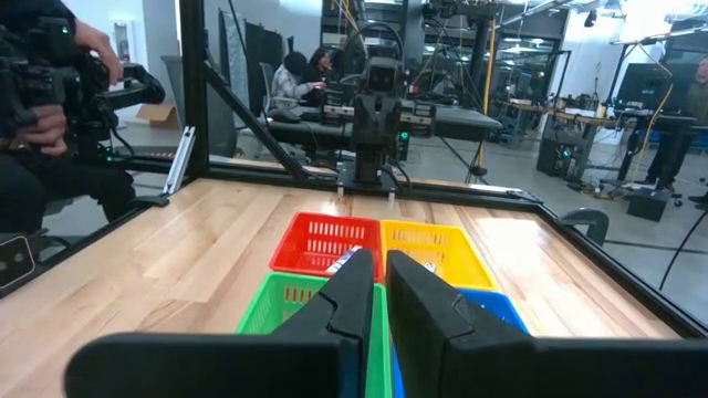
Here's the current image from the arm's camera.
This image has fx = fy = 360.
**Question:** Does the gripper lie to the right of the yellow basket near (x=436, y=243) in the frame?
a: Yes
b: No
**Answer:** b

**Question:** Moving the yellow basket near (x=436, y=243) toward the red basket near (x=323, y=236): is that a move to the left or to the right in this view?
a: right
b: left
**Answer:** b

